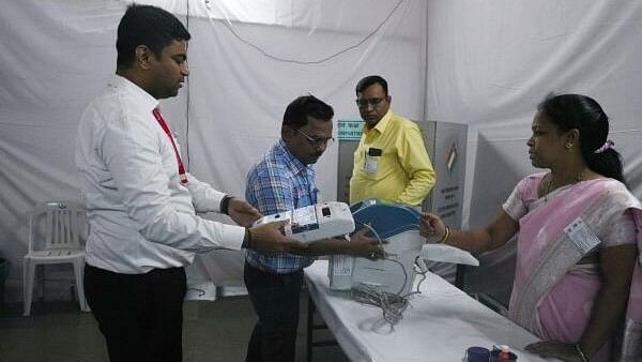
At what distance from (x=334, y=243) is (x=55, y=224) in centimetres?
262

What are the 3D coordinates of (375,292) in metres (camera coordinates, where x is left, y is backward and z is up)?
(-0.18, -1.50, -0.38)

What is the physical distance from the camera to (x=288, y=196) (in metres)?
1.52

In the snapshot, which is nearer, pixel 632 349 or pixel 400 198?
pixel 632 349

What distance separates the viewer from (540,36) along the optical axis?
2.38 meters

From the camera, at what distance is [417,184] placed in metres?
2.58

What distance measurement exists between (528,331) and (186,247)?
1.05 metres

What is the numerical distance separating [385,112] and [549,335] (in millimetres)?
1668

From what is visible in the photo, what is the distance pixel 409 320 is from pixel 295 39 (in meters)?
2.72

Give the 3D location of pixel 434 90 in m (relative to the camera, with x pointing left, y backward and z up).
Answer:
(-0.94, -3.68, 0.75)

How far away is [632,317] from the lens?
4.01 ft

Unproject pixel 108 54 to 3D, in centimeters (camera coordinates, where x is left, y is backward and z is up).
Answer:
(156, -325, 93)

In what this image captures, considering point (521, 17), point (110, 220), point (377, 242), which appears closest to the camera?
point (110, 220)

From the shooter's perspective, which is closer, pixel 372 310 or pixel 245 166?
pixel 372 310

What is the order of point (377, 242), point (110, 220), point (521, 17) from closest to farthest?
point (110, 220)
point (377, 242)
point (521, 17)

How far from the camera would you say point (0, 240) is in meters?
3.25

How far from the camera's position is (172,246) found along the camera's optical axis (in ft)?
3.92

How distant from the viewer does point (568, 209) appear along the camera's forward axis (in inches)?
50.9

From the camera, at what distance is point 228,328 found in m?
2.94

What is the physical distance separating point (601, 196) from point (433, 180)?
54.9 inches

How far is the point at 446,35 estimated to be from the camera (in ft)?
11.3

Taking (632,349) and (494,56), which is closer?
(632,349)

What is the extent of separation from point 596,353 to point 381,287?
654 millimetres
